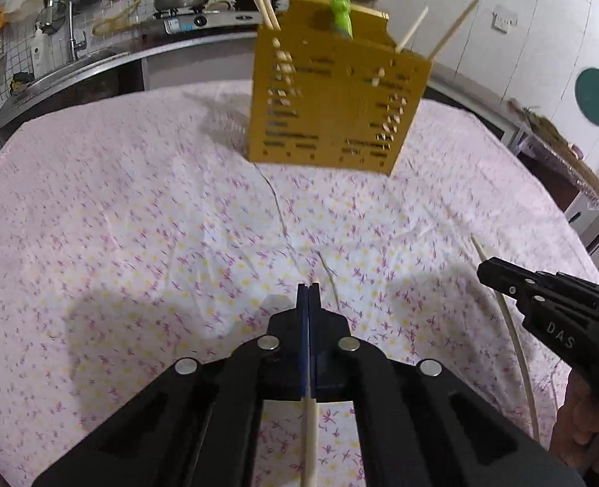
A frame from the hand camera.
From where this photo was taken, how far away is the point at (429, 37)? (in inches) 42.2
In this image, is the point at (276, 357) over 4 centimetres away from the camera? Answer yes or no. yes
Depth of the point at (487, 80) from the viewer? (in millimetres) 999
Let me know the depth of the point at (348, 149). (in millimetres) 240
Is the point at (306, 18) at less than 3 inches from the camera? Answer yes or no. no
